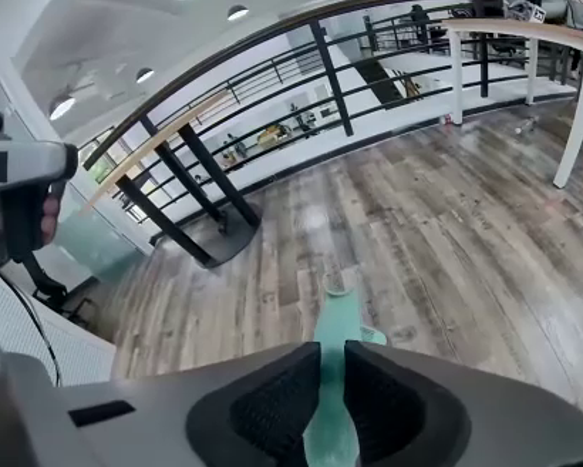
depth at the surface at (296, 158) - 5.4 feet.
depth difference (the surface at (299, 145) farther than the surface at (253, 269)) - 1.9 feet.
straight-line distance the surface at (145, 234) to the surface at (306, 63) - 20.9 feet.
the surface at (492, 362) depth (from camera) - 1.4 feet.
